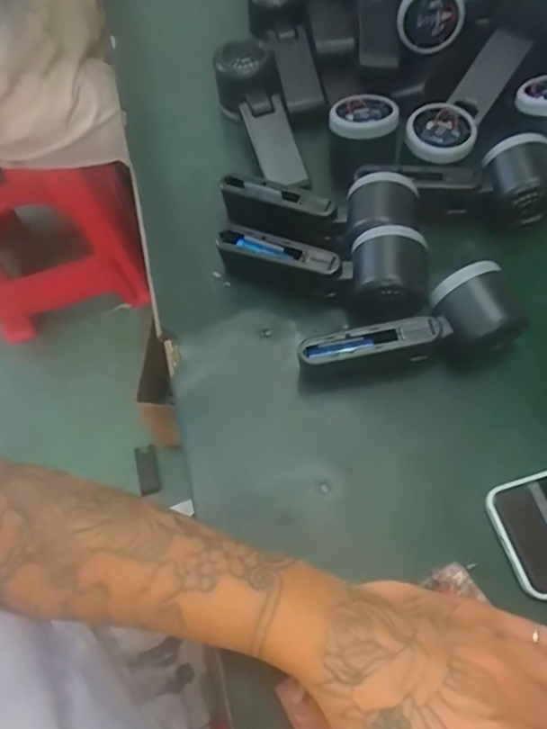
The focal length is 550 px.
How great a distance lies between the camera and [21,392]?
4.385 ft

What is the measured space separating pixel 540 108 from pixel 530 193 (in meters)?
0.085

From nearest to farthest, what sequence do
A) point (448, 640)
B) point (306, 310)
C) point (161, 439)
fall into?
point (448, 640) → point (306, 310) → point (161, 439)

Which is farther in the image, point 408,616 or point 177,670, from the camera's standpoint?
point 177,670

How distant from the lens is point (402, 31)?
513mm

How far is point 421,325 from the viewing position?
1.274 ft

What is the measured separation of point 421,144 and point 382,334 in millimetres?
181

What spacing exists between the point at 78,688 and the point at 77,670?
13mm

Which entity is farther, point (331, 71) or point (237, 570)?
point (331, 71)

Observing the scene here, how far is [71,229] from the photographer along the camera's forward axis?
1072 mm

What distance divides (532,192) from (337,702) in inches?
15.32

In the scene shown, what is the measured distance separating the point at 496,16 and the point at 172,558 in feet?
1.724

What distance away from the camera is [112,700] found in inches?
17.49

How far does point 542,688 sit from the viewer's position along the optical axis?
0.844 feet

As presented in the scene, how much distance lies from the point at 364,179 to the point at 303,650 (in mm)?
341

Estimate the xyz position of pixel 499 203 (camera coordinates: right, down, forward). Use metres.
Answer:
(0.185, -0.131, 0.447)

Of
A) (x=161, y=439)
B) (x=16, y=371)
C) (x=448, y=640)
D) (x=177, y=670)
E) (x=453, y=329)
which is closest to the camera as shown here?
(x=448, y=640)

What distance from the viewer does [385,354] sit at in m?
0.394

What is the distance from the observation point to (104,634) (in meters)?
0.482

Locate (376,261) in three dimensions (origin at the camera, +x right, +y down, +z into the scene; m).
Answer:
(0.076, -0.076, 0.405)

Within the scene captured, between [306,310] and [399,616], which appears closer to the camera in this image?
[399,616]

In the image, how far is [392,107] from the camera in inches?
18.13

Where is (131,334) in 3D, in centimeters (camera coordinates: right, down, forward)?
(-33.0, -7.0, 127.4)
